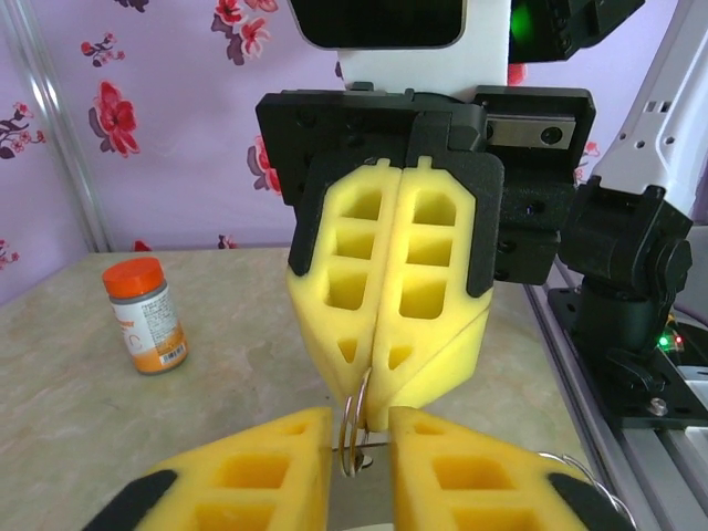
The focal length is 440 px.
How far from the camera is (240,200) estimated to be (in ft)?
2.45

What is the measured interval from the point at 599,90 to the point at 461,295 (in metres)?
0.62

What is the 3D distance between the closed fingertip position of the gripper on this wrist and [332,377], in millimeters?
10

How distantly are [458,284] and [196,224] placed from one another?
0.75 m

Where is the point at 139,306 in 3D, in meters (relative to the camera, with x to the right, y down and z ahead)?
(-0.199, 0.039, 0.401)

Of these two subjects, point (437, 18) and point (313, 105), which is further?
point (313, 105)

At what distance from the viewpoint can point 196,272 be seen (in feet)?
2.15

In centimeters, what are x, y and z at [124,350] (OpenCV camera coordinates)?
(-25.5, 9.4, 48.0)

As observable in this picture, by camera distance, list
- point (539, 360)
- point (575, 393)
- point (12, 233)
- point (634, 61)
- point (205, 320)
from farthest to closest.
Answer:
1. point (12, 233)
2. point (634, 61)
3. point (205, 320)
4. point (539, 360)
5. point (575, 393)

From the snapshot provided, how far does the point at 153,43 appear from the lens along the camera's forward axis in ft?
2.16

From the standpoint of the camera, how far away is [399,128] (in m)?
0.13

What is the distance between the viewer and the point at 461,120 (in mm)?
120

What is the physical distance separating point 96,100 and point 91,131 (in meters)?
0.06

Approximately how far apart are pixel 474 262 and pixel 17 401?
493 mm

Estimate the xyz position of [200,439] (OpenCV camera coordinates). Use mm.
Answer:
(-125, 142, 352)

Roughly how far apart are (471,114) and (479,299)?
5.5 centimetres

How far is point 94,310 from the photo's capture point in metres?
0.57

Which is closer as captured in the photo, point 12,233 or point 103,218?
point 12,233

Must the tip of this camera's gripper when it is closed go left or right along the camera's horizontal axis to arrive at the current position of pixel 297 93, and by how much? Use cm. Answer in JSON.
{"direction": "left", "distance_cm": 1.9}

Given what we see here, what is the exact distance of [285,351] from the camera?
1.481 ft

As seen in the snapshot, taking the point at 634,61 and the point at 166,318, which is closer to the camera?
the point at 166,318

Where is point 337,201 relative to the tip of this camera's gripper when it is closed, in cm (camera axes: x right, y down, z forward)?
(-0.5, -4.7, 2.1)

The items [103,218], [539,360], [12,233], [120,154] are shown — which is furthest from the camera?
[103,218]

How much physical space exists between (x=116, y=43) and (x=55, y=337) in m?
0.45

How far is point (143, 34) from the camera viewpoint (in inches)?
25.75

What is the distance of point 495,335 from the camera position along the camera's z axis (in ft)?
1.45

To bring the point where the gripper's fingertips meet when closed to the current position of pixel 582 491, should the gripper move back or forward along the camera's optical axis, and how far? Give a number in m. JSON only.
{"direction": "back", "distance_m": 0.035}
